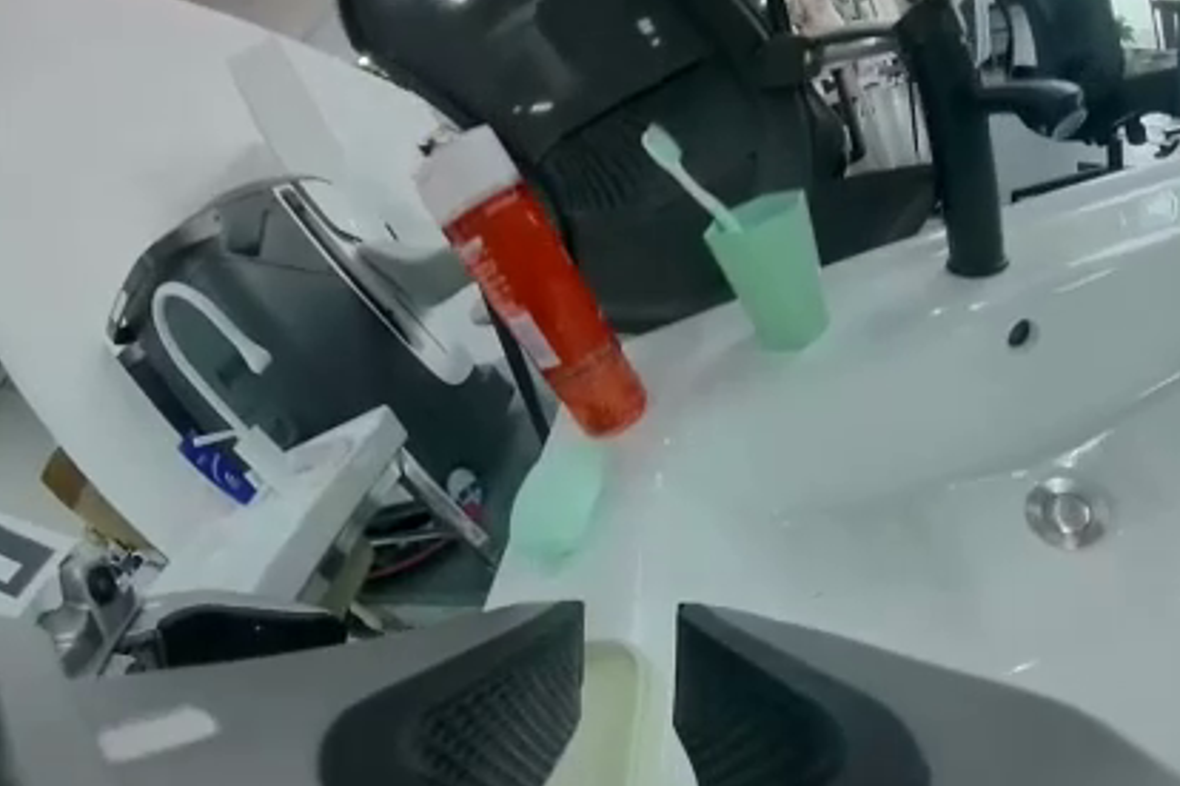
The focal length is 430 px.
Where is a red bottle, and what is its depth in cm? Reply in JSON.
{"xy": [468, 180], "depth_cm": 21.0}
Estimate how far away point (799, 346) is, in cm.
28.0
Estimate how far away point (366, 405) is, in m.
0.958
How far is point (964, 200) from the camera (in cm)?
22.4
